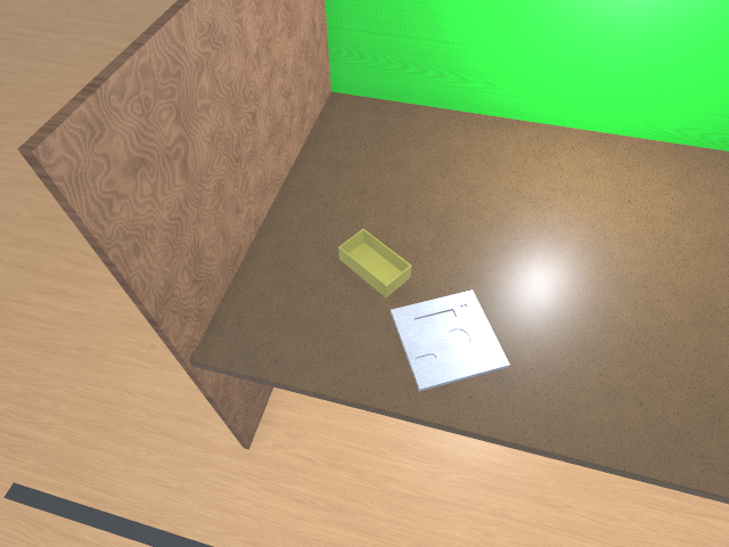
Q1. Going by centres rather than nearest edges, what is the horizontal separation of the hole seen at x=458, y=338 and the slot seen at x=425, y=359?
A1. Around 9.2 centimeters.

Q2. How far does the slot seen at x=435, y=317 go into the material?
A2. Around 0.8 centimeters.

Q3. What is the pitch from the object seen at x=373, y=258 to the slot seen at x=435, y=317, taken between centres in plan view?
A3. Around 20.3 centimeters.

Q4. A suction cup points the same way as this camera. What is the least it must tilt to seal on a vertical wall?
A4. Around 54°.

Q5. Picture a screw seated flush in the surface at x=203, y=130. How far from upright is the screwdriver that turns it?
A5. Around 90°.

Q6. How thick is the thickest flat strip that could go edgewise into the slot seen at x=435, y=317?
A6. Around 2.2 centimeters.

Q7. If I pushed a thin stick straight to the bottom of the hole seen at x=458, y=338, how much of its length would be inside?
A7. Around 0.4 centimeters.

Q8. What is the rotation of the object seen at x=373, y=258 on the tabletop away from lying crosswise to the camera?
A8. Around 46°.

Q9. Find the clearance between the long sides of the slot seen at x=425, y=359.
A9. Around 1.9 centimeters.

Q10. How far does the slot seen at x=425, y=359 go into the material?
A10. Around 0.5 centimeters.

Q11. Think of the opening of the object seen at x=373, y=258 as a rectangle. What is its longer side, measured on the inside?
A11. Around 15.8 centimeters.

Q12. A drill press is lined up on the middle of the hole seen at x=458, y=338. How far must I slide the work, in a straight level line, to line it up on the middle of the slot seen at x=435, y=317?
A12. Around 7.2 centimeters.

